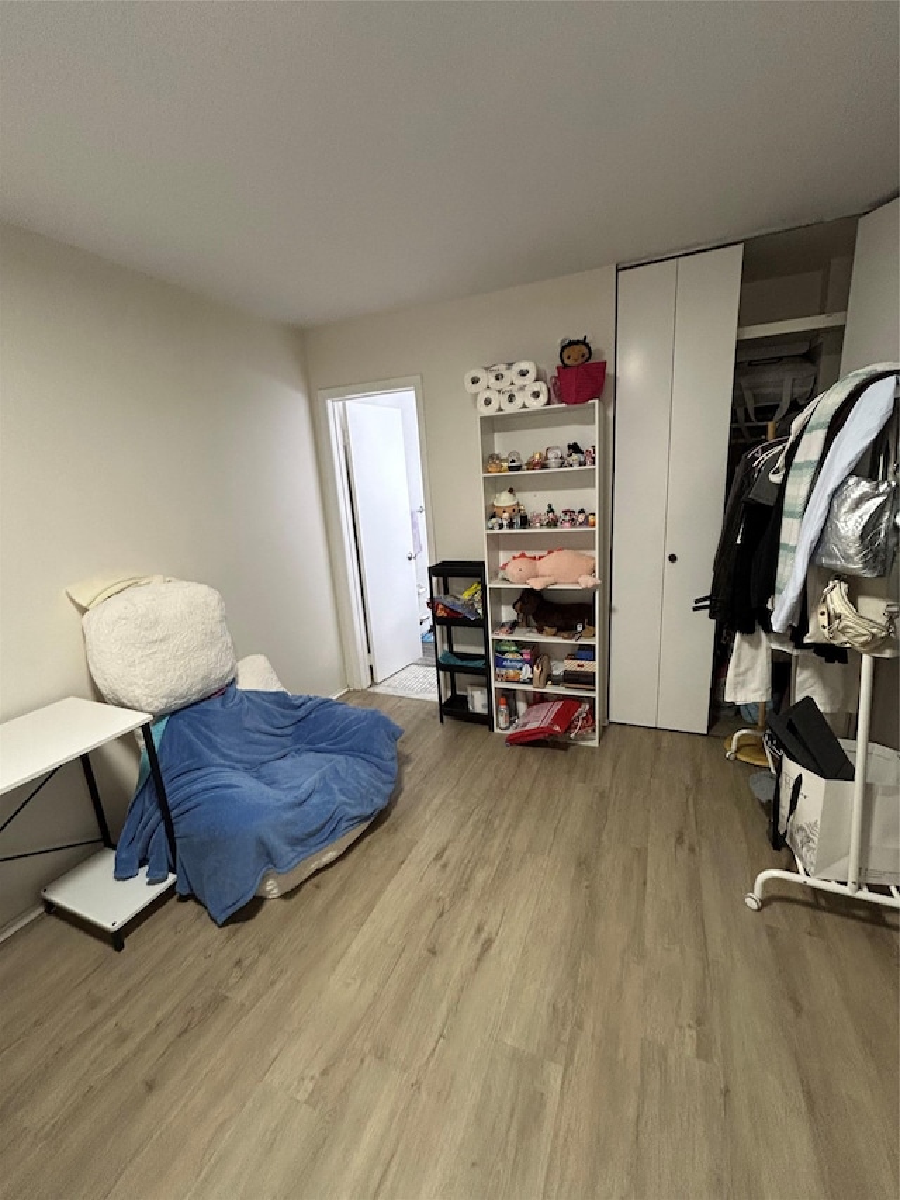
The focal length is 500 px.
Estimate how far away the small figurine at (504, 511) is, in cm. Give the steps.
Edge pixels: (508, 488), (507, 528)
True size ≈ 22.8 cm
Size in the image = sqrt((508 - 507)^2 + (528 - 488)^2) = 40 px
Distance = focal length * true size / size in the image = 500 * 22.8 / 40 = 285.0 cm
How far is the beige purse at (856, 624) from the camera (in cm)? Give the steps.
Edge pixels: (817, 610), (896, 636)
True size ≈ 23.1 cm
Size in the image = sqrt((896 - 817)^2 + (636 - 610)^2) = 83 px
Distance = focal length * true size / size in the image = 500 * 23.1 / 83 = 139.2 cm
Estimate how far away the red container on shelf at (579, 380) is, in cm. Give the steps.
Edge pixels: (552, 382), (605, 382)
True size ≈ 26.3 cm
Size in the image = 605 - 552 = 53 px
Distance = focal length * true size / size in the image = 500 * 26.3 / 53 = 248.1 cm
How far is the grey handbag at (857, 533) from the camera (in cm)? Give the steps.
Edge pixels: (857, 476), (857, 577)
True size ≈ 26.8 cm
Size in the image = 577 - 476 = 101 px
Distance = focal length * true size / size in the image = 500 * 26.8 / 101 = 132.7 cm
